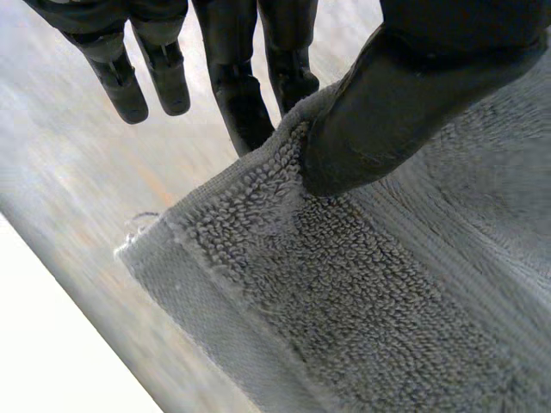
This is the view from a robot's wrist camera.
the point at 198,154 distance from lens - 22.9 in.
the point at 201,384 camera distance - 20.8 in.
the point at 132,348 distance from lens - 21.3 in.
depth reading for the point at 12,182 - 23.0 in.
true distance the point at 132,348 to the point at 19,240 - 10.2 in.
